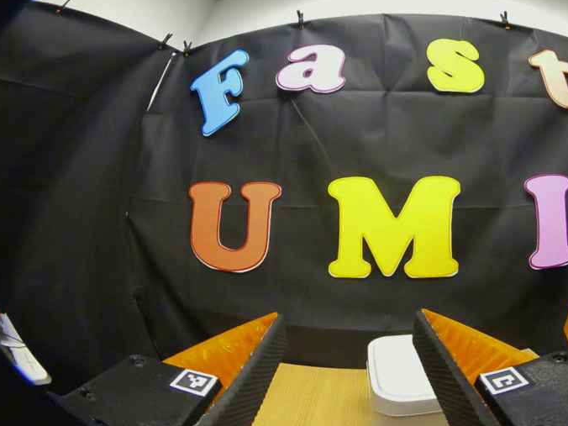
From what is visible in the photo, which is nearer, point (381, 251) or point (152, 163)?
point (381, 251)

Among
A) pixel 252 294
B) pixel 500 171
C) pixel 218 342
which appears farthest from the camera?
pixel 252 294

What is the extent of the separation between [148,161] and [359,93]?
0.70m

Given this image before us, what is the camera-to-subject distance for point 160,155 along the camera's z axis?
0.80 m

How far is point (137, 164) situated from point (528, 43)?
143.3cm

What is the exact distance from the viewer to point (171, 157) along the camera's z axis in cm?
78.8

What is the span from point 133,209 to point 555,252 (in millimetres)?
1271

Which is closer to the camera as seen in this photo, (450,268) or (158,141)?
(450,268)

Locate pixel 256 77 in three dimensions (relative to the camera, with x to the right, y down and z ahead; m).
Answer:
(-0.107, -0.449, 0.711)

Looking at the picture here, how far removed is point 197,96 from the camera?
0.79 meters

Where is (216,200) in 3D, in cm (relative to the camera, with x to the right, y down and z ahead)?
(-19.0, -3.8, 73.1)

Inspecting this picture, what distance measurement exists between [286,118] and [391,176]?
0.33m

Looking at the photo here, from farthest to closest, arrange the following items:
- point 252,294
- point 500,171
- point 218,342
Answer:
point 252,294
point 500,171
point 218,342

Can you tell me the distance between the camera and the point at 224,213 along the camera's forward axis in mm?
723

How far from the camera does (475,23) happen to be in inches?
19.59

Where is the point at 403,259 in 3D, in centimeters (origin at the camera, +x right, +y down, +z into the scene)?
(27.8, 12.8, 58.1)

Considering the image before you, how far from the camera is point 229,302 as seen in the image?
0.72m

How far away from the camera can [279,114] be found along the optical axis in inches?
27.03

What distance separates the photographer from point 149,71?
79.2cm

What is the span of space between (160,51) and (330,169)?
2.914 ft

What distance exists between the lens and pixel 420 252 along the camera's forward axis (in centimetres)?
56.6

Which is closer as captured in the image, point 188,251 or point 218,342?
point 218,342

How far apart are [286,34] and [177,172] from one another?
596 millimetres
